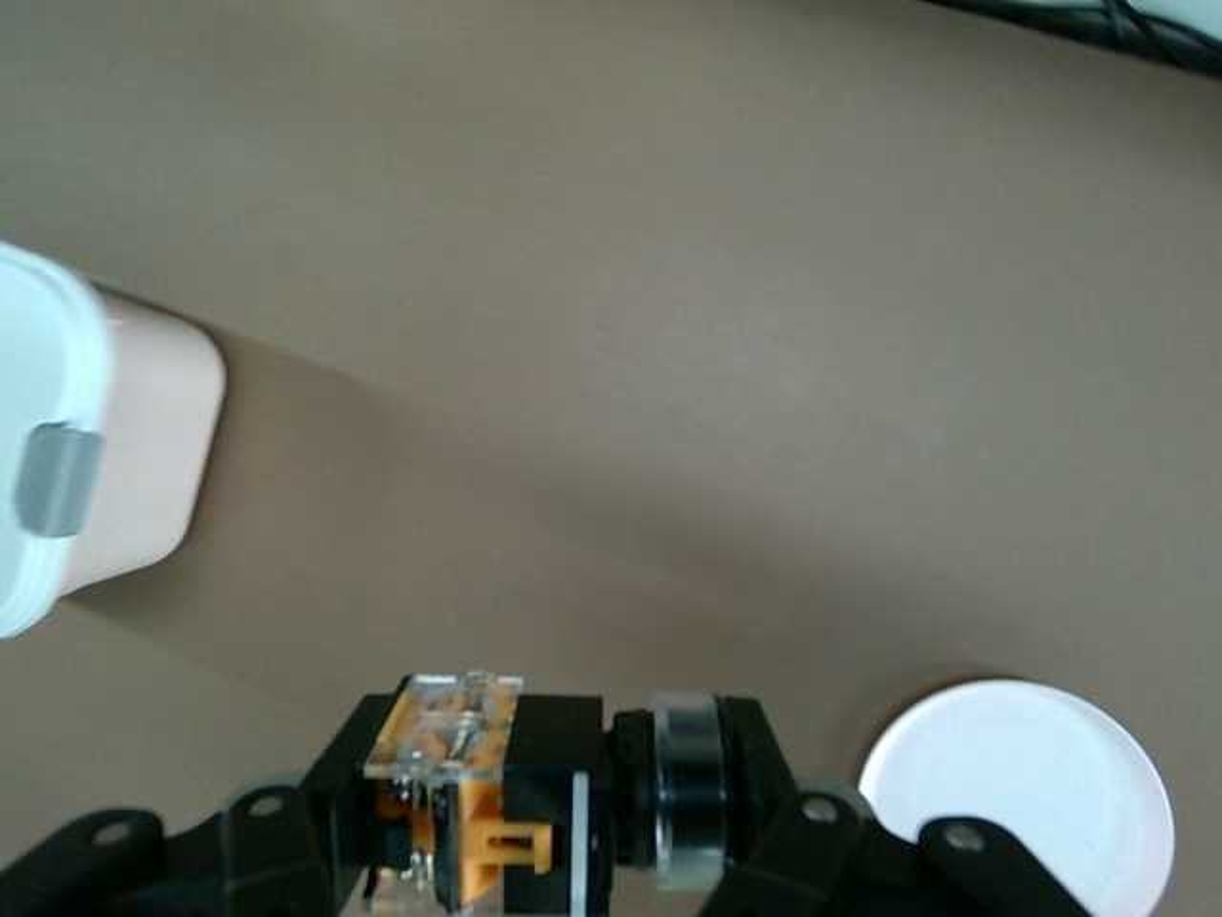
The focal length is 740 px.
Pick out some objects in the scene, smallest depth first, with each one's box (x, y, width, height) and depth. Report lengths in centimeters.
1. white round lid: [0, 243, 111, 395], 41.8 cm
2. white plastic container: [0, 243, 225, 395], 43.5 cm
3. white round lid: [859, 680, 315, 237], 47.5 cm

